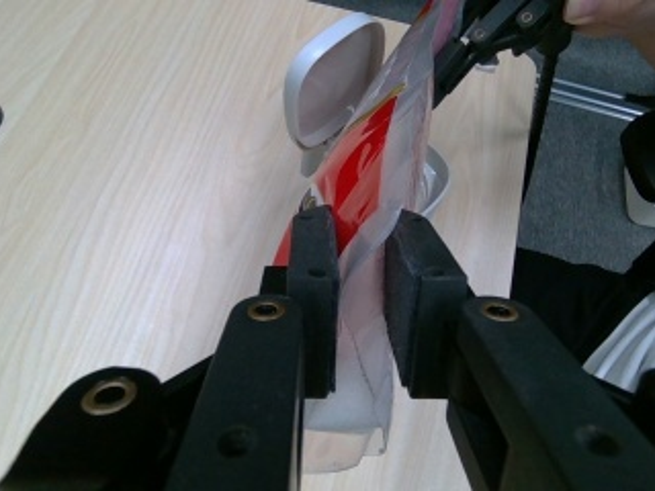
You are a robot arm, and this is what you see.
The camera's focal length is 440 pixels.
The z-distance from the camera to pixel [359, 344] is 10.7 centimeters.
Of pixel [543, 221] and pixel [215, 367], the shallower in depth is pixel [215, 367].
Seen from the camera, pixel [527, 138] lies further off than pixel [56, 361] by about 10.1 centimeters.
Pixel [119, 166] lies at roughly 40.4 centimeters from the camera.
The z-distance from the camera to pixel [342, 58] is 24.9 centimeters.
The segment joining pixel [119, 166] and pixel [215, 367] has a length of 39.3 centimeters.
The real-world distance between pixel [527, 138] and pixel [543, 221] is approximately 72.8 centimeters.
